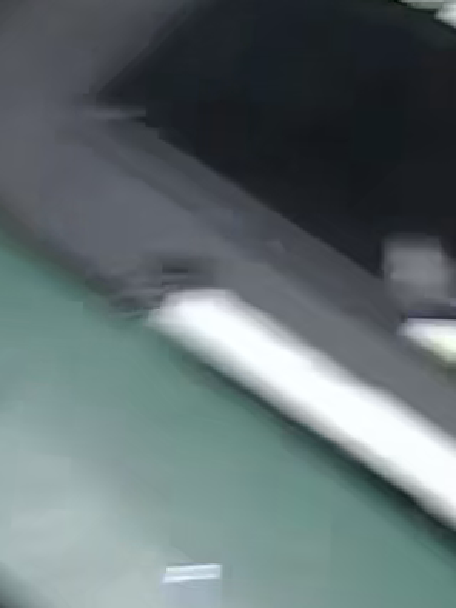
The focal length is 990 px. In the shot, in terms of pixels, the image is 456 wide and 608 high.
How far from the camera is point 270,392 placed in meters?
0.414

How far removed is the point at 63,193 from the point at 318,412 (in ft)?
0.515

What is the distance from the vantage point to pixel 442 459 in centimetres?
39.8

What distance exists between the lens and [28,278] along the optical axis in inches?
17.78

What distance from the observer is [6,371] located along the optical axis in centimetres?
43.2

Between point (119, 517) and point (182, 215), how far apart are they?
5.67 inches

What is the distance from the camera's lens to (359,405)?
41.0 centimetres

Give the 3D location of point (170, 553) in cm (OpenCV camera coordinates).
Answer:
(-2.4, 10.3, 41.0)

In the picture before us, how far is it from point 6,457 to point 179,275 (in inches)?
4.51

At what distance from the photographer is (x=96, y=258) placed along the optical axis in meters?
0.458

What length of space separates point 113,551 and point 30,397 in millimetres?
76

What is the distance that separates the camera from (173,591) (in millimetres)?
402

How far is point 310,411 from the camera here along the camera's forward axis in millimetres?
410

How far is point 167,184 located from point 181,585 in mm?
183

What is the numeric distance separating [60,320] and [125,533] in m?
0.100

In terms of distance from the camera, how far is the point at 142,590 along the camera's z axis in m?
0.401

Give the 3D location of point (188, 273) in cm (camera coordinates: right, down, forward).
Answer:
(-1.9, -1.4, 46.0)

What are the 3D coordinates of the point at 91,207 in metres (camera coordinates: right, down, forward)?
(-0.064, -0.045, 0.458)
